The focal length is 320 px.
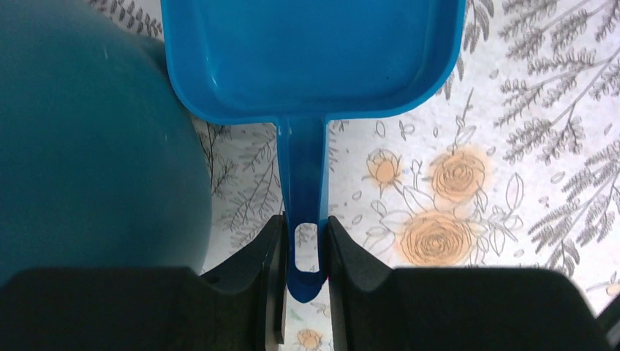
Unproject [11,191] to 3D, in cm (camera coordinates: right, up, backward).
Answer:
(-6.1, -0.3, -6.3)

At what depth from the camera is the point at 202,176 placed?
143 millimetres

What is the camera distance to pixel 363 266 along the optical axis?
8.3cm

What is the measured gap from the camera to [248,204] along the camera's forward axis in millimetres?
190

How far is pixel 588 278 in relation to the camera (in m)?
0.178

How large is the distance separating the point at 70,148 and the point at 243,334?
0.204 feet

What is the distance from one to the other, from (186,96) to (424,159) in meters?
0.118

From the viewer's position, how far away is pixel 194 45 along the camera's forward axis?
0.135 metres

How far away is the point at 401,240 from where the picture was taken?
185 mm

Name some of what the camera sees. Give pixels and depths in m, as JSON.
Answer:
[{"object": "teal bucket", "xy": [88, 146], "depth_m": 0.082}, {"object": "blue dustpan", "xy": [314, 51], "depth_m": 0.137}]

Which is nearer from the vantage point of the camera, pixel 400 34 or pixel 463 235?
pixel 400 34

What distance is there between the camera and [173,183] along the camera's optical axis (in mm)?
114

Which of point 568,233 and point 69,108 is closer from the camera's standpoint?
point 69,108

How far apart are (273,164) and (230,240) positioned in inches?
2.42

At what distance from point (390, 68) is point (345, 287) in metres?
0.096

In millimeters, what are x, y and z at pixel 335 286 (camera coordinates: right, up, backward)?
(8, -37, -109)

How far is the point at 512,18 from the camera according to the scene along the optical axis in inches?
5.32

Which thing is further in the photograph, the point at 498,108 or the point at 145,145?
the point at 498,108
